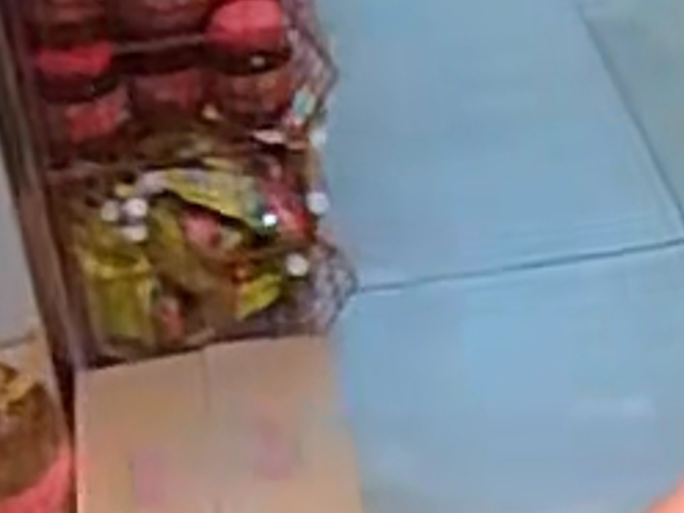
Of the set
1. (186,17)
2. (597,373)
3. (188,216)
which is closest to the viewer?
(186,17)

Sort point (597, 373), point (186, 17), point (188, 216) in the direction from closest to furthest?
point (186, 17) → point (188, 216) → point (597, 373)

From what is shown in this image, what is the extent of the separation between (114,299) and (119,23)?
35.1cm

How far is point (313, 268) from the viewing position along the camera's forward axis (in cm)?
182.1

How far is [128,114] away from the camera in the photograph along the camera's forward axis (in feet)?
5.385

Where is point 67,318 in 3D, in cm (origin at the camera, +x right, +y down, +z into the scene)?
(-28.9, 6.5, 179.5)

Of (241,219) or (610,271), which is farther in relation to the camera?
(610,271)

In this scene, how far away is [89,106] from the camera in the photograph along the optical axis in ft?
5.348

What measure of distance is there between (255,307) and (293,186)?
139 millimetres

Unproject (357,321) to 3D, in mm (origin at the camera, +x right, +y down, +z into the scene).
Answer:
(17, 72, 1909)

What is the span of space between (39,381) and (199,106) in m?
0.315

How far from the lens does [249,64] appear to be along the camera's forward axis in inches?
64.53

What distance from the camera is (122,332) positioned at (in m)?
1.822

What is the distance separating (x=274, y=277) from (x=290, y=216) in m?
0.067

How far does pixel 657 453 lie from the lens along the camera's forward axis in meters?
1.920

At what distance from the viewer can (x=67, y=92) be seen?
1615mm

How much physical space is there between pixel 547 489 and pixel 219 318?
15.63 inches

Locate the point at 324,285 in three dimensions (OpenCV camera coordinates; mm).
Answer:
(-19, 31, 1837)

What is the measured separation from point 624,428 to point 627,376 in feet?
0.258

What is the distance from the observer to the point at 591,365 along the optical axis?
199.3 centimetres

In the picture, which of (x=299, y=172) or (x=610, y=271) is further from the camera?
(x=610, y=271)

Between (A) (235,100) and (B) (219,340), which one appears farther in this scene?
(B) (219,340)

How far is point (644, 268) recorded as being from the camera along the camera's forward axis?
2169 millimetres
